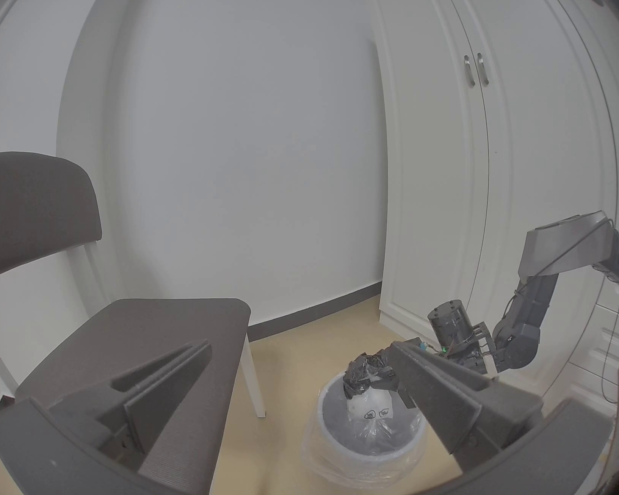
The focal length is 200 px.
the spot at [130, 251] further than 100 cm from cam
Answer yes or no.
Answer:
No.
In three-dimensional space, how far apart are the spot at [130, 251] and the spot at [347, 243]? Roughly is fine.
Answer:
94 cm.
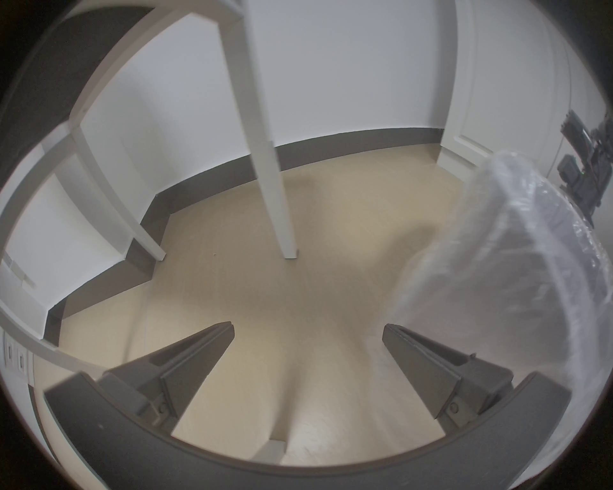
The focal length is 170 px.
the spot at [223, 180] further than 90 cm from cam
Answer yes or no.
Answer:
No.
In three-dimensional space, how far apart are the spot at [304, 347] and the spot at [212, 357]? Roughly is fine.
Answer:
19 cm.
